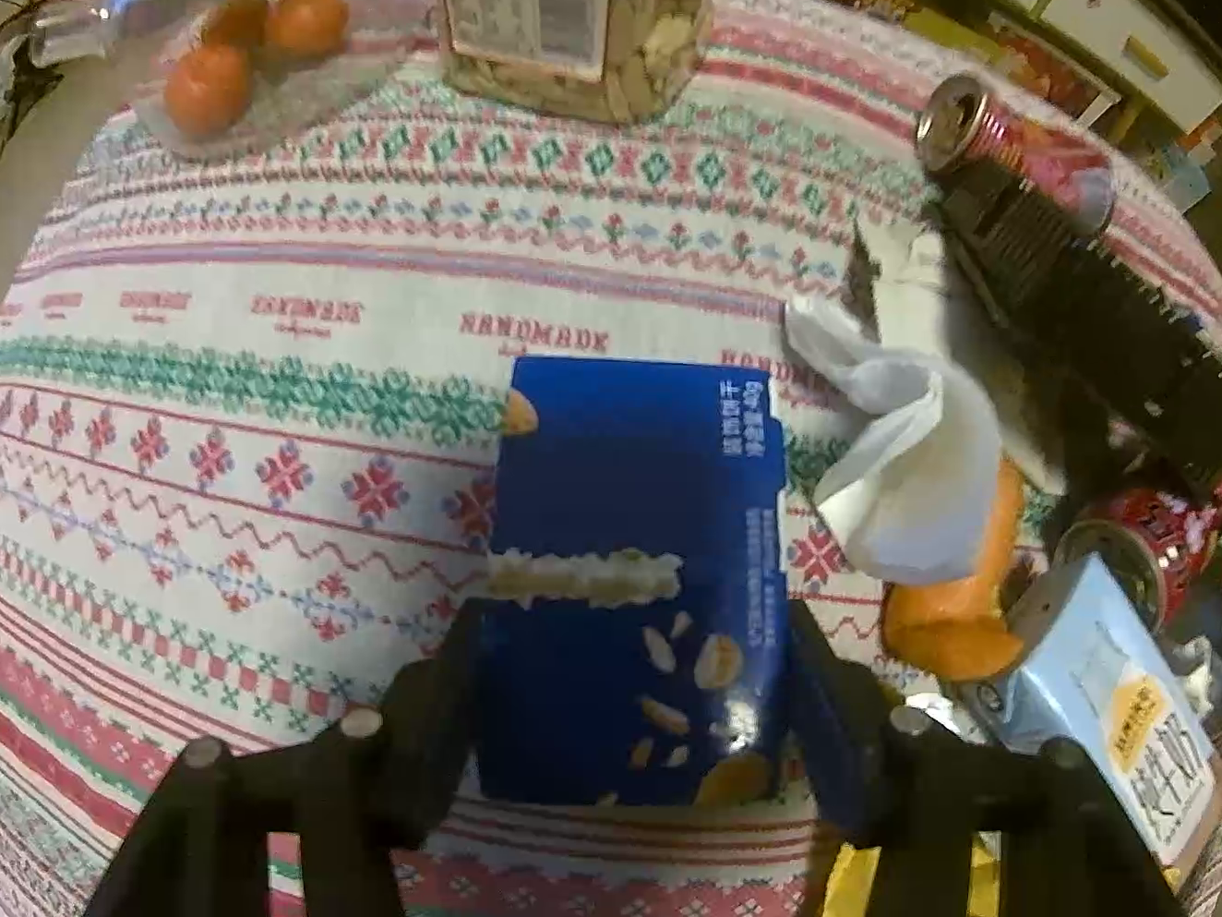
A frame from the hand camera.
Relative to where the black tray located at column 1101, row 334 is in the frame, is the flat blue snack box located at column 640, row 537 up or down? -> down
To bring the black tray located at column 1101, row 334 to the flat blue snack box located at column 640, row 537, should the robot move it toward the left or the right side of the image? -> left
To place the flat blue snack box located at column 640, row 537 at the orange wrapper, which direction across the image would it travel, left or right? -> right
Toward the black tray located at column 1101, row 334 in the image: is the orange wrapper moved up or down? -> up
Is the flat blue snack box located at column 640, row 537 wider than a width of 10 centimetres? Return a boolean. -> False
